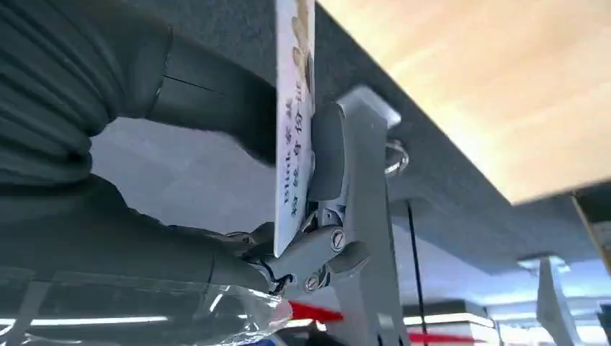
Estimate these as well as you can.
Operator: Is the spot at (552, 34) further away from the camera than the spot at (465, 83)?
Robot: No
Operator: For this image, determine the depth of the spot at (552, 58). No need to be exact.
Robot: The camera is 27 cm from the spot at (552, 58).
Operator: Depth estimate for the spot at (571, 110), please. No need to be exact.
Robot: Around 32 cm.
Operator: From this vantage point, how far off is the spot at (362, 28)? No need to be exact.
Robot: 26 cm from the camera.
